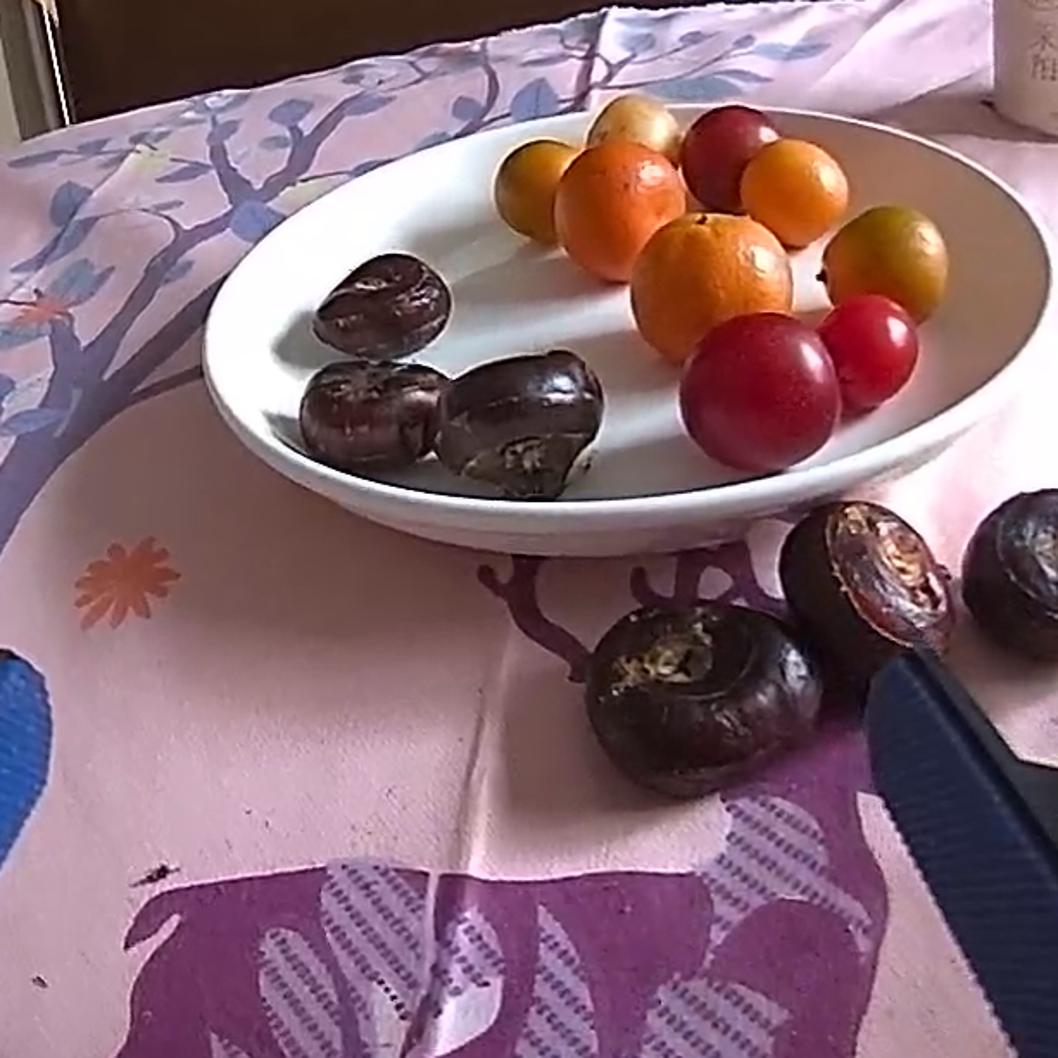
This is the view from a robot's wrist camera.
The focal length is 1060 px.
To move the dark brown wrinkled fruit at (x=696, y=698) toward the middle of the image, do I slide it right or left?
left

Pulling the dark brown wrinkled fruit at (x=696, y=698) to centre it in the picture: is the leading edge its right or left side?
left

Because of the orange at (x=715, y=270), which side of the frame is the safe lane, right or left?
left

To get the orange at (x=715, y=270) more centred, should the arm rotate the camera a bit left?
no

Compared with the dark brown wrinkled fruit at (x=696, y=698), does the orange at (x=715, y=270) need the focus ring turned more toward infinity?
yes

